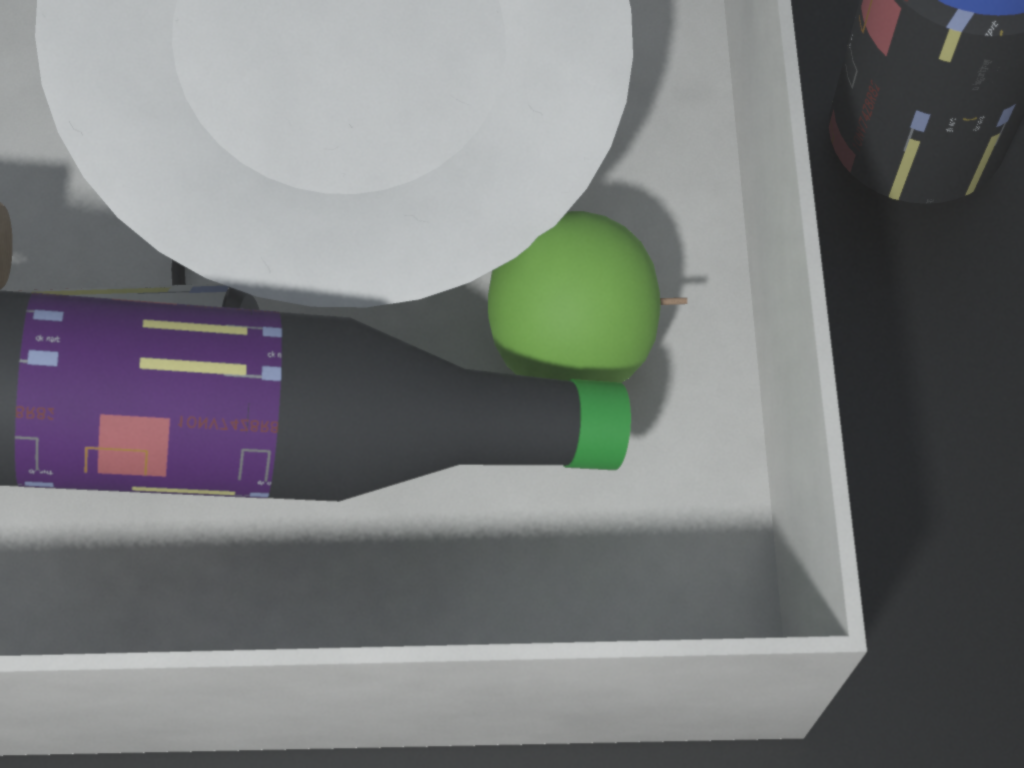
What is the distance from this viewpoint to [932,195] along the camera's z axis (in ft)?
1.873

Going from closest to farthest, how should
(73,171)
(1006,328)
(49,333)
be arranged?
1. (49,333)
2. (1006,328)
3. (73,171)

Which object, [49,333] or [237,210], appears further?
[237,210]

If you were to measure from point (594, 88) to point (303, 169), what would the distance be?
0.358 ft

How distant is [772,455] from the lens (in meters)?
0.521

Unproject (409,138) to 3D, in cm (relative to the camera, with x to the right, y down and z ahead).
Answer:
(-3.7, -8.9, 52.2)

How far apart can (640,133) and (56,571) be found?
288mm

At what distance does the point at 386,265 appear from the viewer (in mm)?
501

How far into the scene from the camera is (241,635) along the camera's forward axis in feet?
1.695

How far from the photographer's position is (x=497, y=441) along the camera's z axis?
1.532ft

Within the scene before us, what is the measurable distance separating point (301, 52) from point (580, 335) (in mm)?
147

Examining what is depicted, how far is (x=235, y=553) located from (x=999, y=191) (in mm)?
334

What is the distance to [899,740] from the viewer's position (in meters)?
0.496

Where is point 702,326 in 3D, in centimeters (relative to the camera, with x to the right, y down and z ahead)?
(7.4, -2.2, 56.0)

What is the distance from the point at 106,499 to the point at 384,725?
14.8 centimetres

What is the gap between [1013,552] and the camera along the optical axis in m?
0.522

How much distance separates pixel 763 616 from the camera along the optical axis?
0.511 metres

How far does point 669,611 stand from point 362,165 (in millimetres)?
193

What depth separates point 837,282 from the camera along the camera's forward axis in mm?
570

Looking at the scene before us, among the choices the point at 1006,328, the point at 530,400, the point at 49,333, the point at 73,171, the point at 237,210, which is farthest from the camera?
the point at 73,171

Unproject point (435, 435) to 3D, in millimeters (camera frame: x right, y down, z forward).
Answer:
(-24, 16, 457)

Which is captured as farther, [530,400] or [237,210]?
[237,210]
